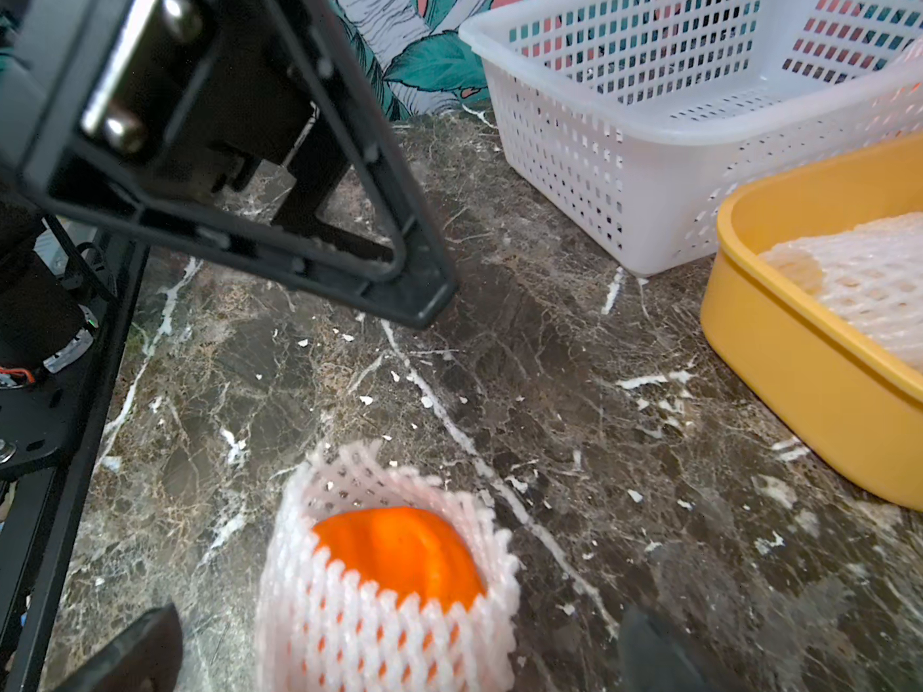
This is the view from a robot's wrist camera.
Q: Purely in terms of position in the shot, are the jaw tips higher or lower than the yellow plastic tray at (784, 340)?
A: lower
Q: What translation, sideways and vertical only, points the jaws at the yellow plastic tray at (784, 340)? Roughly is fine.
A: right by 166 mm and up by 17 mm
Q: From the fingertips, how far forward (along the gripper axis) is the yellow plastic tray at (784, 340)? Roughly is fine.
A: 115 mm
